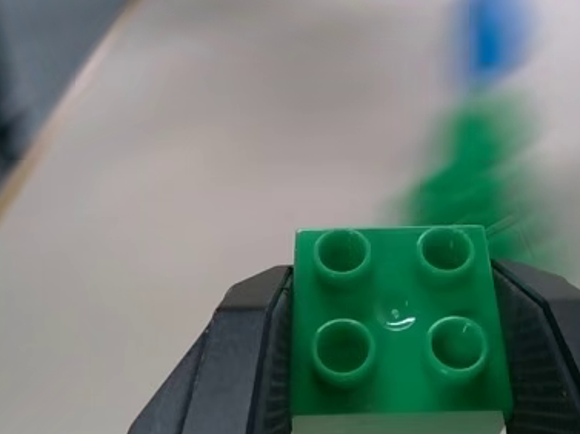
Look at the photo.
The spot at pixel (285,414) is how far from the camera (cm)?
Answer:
7.8 centimetres
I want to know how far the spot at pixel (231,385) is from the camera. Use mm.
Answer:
66 millimetres
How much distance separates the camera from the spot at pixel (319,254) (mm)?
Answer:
91 millimetres
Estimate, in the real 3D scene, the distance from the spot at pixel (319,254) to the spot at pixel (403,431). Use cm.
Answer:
2.8 centimetres
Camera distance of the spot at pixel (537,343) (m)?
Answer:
0.070 metres
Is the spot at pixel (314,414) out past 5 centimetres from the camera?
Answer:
Yes
